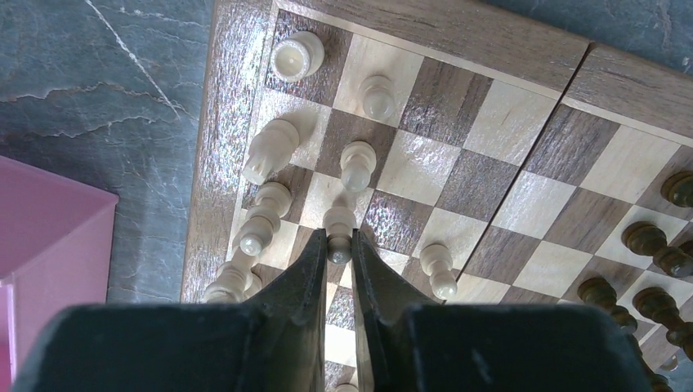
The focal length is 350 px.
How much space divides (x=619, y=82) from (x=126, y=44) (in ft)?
0.713

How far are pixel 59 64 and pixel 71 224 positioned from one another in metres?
0.079

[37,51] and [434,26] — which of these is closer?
[434,26]

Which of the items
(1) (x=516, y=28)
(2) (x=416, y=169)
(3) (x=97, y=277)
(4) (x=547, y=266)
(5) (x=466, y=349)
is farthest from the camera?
(3) (x=97, y=277)

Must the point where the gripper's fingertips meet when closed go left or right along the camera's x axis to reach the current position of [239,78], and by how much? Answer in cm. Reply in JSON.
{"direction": "left", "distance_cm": 4.2}

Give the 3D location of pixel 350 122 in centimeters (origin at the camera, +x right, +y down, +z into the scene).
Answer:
(0.2, -3.2, 15.3)

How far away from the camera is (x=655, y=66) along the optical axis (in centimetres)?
13.6

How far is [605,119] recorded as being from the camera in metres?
0.146

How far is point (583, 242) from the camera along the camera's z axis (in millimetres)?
174

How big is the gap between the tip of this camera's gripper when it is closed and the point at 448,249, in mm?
62

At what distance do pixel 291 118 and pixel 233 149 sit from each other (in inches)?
1.24

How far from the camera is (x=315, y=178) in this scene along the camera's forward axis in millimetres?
165

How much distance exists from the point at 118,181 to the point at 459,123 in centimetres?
18.7

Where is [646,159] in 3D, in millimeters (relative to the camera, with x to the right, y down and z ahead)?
(132, -16, 153)

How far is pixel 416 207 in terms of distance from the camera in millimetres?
169

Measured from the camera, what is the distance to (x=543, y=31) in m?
0.133

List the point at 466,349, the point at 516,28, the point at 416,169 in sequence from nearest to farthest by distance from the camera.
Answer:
1. the point at 466,349
2. the point at 516,28
3. the point at 416,169

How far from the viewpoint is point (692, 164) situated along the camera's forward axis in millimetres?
153

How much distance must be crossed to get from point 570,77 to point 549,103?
1.2 cm

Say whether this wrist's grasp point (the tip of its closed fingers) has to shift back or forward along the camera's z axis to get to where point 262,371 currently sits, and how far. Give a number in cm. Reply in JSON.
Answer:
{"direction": "back", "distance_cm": 10.8}

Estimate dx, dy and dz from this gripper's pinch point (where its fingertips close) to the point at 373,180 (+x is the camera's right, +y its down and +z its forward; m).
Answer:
(0.015, -0.025, 0.015)

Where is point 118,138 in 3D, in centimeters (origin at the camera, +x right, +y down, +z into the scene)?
(-12.2, -3.1, 18.8)

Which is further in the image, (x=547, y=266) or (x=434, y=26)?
(x=547, y=266)

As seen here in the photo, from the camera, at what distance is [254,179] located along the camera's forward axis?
5.02 inches

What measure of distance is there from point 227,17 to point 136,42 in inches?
2.39

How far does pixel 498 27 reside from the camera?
0.133 meters

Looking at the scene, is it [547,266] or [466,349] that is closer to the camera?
[466,349]
